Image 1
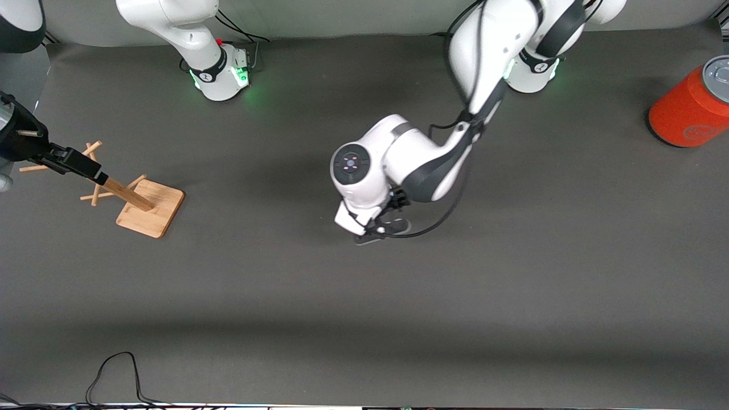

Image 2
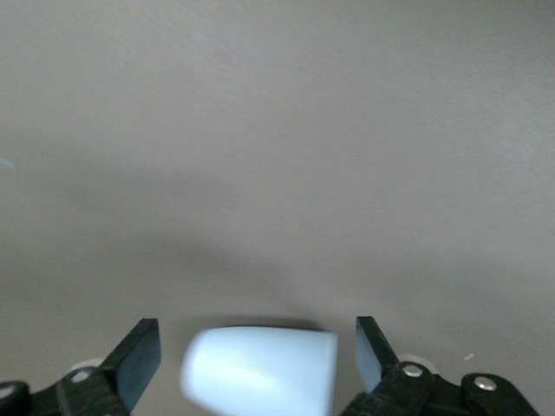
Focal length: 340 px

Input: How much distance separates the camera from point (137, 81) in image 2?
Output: The depth is 28.0 centimeters.
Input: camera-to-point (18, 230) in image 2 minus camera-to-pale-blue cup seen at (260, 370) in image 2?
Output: Roughly 8.5 centimeters farther from the camera.
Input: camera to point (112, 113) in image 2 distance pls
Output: About 28.8 centimeters.
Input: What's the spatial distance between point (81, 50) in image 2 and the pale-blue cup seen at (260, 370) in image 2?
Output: approx 29.7 centimeters
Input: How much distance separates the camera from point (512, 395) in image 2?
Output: Around 9.2 centimeters.
